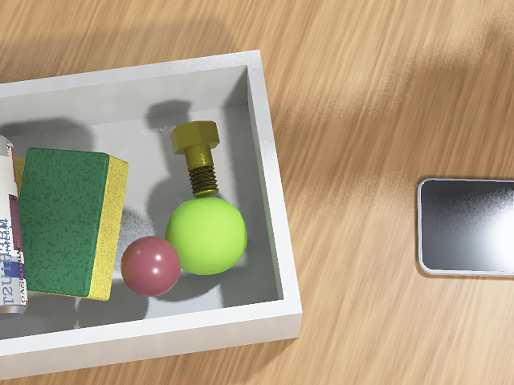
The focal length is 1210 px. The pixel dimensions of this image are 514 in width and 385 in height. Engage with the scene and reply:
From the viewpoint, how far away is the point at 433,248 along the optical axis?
2.964ft

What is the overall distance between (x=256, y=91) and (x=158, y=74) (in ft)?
0.238

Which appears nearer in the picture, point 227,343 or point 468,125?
point 227,343

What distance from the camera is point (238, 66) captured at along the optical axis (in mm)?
883

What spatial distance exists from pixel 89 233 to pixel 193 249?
0.248 ft

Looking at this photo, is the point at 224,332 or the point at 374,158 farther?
the point at 374,158

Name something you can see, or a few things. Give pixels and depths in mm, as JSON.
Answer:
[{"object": "ball", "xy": [150, 266], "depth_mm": 833}, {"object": "sponge", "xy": [71, 220], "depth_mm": 834}]

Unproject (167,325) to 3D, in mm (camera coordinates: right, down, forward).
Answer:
(-60, 90, 816)

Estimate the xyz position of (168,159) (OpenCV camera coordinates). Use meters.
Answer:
(-0.069, -0.026, 0.934)

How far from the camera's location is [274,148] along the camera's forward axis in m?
0.859

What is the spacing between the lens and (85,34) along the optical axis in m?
0.973

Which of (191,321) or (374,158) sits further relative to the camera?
(374,158)

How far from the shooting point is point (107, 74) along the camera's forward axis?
0.879 m

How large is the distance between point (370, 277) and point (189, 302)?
0.449 feet

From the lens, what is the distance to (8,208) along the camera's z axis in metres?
0.809

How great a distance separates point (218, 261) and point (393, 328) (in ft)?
0.464

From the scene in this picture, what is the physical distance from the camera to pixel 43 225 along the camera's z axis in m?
0.841

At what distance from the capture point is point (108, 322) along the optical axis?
35.06 inches
